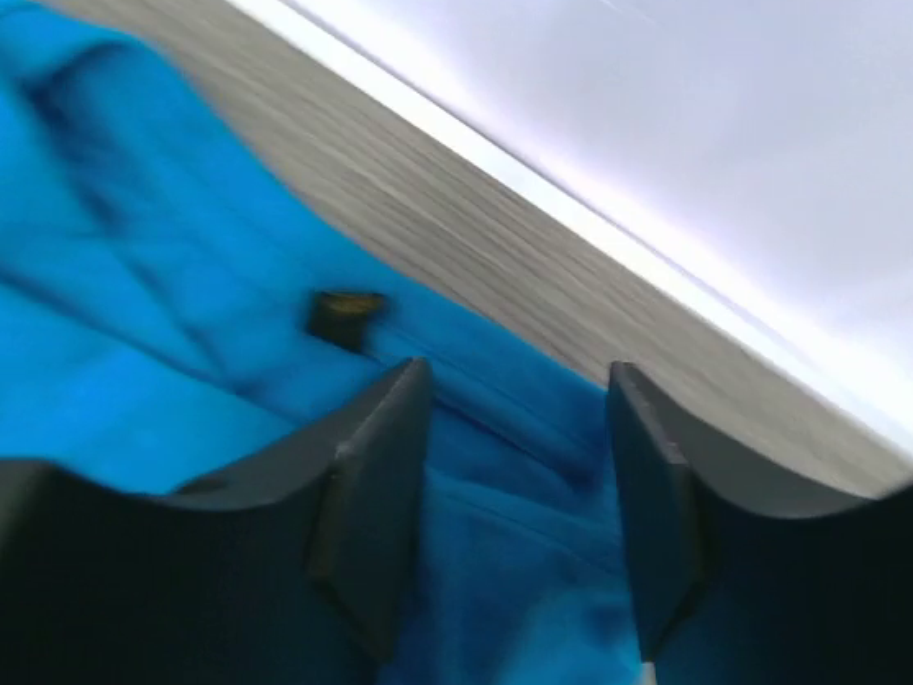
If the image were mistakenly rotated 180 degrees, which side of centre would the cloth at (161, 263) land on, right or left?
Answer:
right
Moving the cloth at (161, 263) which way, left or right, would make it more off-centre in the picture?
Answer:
left
